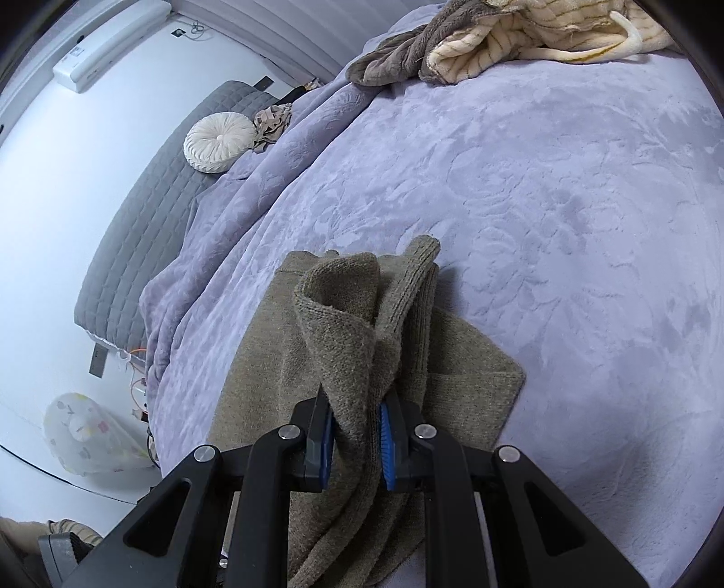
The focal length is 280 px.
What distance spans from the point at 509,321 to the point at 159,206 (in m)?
1.414

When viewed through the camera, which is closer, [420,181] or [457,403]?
[457,403]

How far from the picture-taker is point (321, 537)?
0.284 feet

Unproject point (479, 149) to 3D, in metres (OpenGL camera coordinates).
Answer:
(0.096, 0.124, -0.174)

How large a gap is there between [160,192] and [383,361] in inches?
55.98

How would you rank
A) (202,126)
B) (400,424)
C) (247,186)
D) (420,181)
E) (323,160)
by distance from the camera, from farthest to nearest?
(202,126)
(247,186)
(323,160)
(420,181)
(400,424)

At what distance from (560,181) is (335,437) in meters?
0.180

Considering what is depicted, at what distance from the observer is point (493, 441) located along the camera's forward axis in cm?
10.6

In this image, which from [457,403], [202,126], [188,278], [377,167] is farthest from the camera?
[202,126]

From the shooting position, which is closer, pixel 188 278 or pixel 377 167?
pixel 377 167

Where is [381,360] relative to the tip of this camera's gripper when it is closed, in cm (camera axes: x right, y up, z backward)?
(0.9, 1.6, 1.9)

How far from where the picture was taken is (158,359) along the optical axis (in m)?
0.656

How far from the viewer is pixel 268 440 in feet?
0.237

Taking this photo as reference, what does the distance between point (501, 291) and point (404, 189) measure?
0.140m

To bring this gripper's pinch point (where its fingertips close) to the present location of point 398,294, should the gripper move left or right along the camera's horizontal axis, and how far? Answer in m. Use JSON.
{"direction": "right", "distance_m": 0.021}

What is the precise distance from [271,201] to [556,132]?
0.508 meters

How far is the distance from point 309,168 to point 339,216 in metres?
0.245

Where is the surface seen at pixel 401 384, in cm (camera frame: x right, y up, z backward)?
(2.2, -3.6, -12.9)

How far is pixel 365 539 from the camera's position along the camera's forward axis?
0.094 m

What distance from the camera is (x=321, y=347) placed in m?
0.099

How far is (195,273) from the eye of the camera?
1.870 feet

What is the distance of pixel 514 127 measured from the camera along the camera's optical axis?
150 mm

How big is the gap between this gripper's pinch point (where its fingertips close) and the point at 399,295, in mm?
48

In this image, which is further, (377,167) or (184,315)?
(184,315)

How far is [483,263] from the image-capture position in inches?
5.90

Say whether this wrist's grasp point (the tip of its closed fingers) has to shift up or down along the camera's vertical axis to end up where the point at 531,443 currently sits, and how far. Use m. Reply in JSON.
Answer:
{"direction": "down", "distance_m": 0.023}

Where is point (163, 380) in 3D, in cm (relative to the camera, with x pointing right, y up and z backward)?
(-53.9, -20.0, -63.2)
